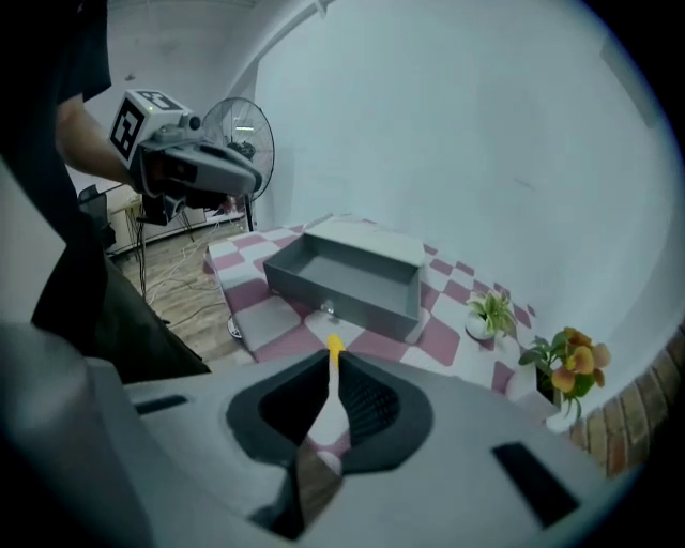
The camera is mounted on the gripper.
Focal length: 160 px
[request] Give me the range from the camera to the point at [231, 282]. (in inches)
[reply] Somewhere near 10.5 inches.
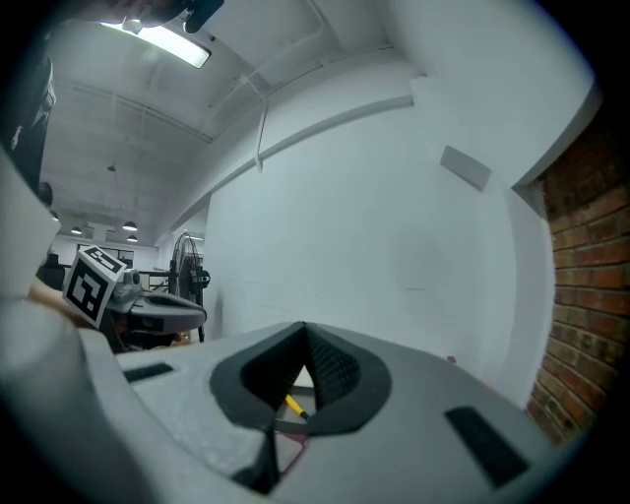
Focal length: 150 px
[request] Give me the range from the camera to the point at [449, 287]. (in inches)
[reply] Somewhere near 18.4 inches.
